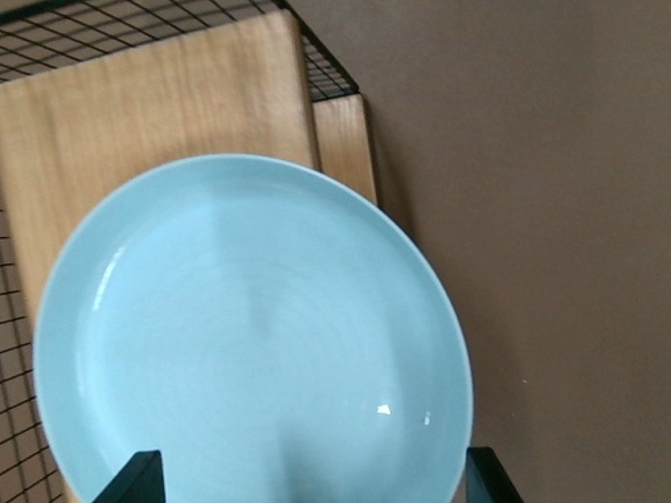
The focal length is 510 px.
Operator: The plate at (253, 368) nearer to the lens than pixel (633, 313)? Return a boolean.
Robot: True
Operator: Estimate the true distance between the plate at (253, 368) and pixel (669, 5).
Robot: It comes to 32 cm.
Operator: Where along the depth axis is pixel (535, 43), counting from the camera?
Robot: Maybe 33 cm.
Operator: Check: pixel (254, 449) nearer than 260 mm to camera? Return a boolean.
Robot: True
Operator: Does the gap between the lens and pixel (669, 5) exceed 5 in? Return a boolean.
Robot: True
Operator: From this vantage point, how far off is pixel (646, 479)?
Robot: The depth is 33 cm.
